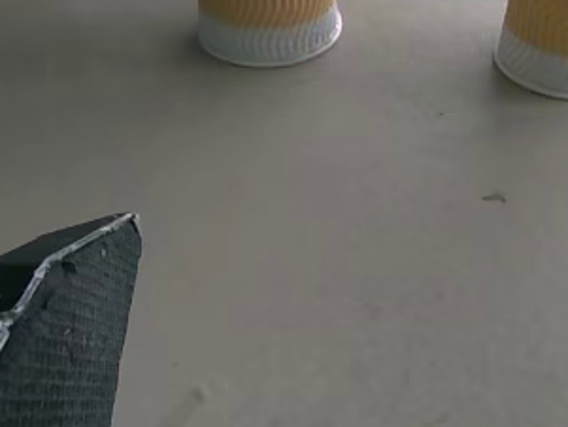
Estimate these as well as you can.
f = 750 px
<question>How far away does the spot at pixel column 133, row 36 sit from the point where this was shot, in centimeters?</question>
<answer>Maybe 37.7 centimeters.</answer>
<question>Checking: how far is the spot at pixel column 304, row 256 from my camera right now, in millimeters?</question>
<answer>Maybe 260 millimeters.</answer>
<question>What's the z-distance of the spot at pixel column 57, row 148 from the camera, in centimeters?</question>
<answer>31.5 centimeters from the camera.</answer>
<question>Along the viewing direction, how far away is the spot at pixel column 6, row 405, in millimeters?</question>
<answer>Close to 68 millimeters.</answer>
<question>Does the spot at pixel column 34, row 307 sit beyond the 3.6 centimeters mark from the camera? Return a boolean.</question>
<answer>true</answer>
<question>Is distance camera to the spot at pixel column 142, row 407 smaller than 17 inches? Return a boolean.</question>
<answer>true</answer>
